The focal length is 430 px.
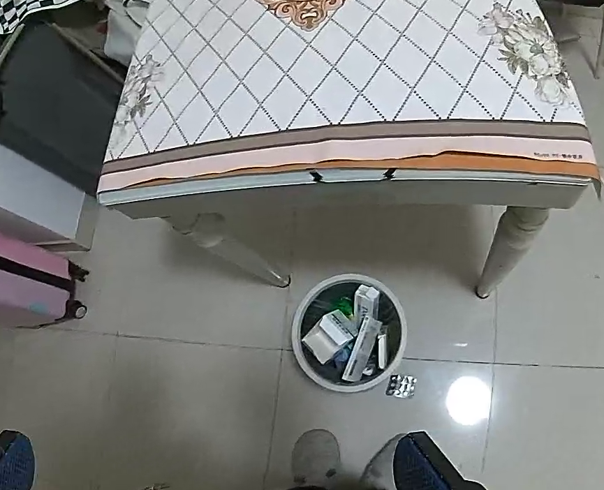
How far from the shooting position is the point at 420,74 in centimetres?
50.7

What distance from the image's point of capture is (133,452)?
116.4 cm

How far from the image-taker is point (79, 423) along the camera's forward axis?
124.5 cm

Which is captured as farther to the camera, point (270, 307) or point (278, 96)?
point (270, 307)

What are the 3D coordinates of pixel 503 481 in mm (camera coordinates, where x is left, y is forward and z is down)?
(-557, 905, 567)

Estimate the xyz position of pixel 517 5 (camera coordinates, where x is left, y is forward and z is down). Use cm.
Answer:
(-33.3, 50.5, -35.7)

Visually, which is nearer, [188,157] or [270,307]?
[188,157]

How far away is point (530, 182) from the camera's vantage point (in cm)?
43.9

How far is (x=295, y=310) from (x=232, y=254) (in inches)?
13.79

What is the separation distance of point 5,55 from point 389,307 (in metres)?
1.229

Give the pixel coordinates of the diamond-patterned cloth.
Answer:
[346,47]

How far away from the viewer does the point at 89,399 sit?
1265mm

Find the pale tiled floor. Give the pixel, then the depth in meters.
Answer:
(147, 382), 1.231 meters

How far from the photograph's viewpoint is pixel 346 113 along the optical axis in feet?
1.692

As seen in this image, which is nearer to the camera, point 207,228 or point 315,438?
point 207,228

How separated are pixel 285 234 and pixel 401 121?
0.817 m

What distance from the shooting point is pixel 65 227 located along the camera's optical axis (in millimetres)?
1373

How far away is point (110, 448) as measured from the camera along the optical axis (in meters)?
1.188

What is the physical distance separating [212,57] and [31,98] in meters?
0.816
